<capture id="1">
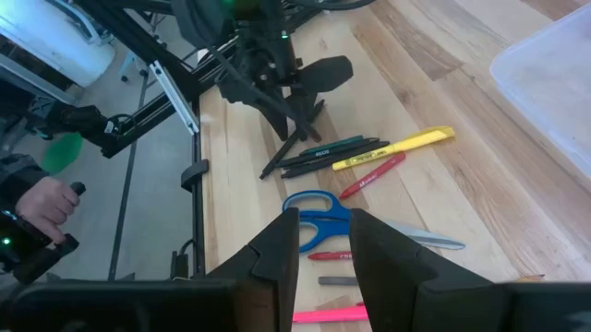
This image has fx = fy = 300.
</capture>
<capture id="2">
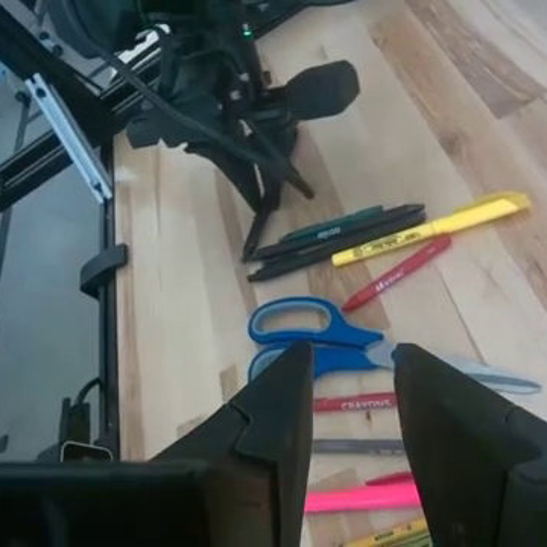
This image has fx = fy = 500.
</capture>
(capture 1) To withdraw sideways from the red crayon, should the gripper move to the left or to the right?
left
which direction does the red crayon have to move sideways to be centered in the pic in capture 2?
left
